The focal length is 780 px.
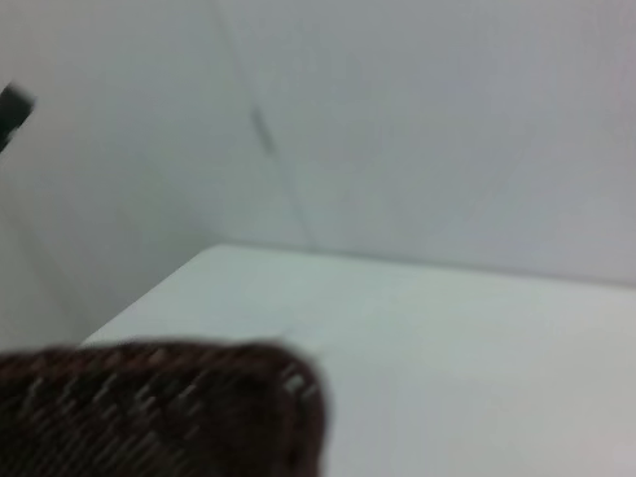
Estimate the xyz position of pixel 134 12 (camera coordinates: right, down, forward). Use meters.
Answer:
(-0.184, -0.227, 0.777)

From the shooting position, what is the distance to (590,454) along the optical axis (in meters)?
0.452

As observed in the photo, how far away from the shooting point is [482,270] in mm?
654

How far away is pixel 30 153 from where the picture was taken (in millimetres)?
1153

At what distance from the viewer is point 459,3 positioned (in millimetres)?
522

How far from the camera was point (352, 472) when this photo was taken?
0.509 meters

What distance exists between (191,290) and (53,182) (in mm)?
424

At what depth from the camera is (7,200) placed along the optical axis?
1.314 meters

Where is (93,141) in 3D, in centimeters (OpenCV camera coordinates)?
(-28.7, -12.4, 99.5)

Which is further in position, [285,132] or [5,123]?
[285,132]

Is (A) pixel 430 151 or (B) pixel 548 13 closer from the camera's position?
(B) pixel 548 13

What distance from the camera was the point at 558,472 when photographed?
449 mm

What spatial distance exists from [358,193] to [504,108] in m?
0.192

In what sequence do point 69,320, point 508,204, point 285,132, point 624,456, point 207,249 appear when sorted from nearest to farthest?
1. point 624,456
2. point 508,204
3. point 285,132
4. point 207,249
5. point 69,320

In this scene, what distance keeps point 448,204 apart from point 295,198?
188mm

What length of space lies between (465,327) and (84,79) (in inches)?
22.22

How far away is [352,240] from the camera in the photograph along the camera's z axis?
29.58 inches

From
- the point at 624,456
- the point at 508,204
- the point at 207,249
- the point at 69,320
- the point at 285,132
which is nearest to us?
the point at 624,456

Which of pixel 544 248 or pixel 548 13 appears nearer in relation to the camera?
pixel 548 13

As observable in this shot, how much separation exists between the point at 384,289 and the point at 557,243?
164 mm

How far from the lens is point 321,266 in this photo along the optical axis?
2.552 feet

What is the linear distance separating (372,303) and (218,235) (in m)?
0.295

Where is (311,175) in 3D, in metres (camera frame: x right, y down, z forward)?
(-0.006, -0.059, 0.736)
